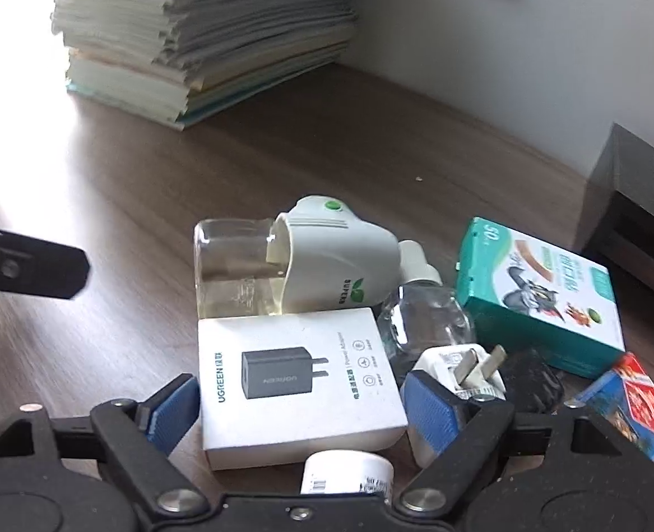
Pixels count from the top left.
Q1. Is it point (331, 489) or point (530, 261) that's farther from the camera?
A1. point (530, 261)

Q2. Give me the depth of point (29, 426). (in cm) Round it. Say it as you would aloud.
A2. seven centimetres

Q3. depth from camera for point (411, 0)
(in cm) Round it. Say it as you would aloud.
A3. forty-two centimetres

Q4. Point (370, 147) closer than point (156, 319)?
A4. no

Q5. How far is point (175, 102) from where the picture was taken, in cm? Round it. Say it as you would aloud.
A5. thirty-two centimetres

Q6. Please determine how far apart point (29, 426) and point (370, 147) are. (in cm) Round it. Say it as you would aloud.
A6. thirty-two centimetres

Q7. Please estimate how far point (530, 261) lies from point (175, 102). (in cm) Round it. Say it as you would aloud.
A7. twenty-nine centimetres

